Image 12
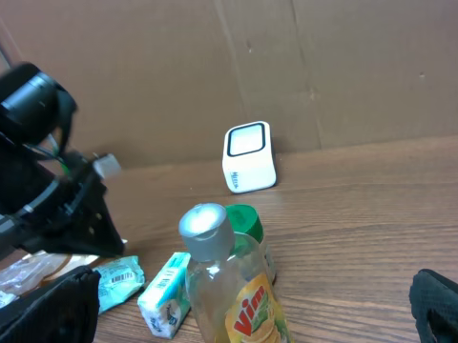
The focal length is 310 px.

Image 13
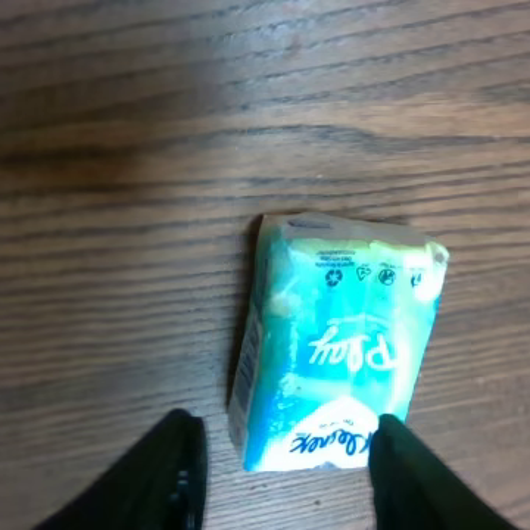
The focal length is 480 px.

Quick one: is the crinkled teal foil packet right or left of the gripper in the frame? Right
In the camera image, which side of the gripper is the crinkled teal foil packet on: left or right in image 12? Left
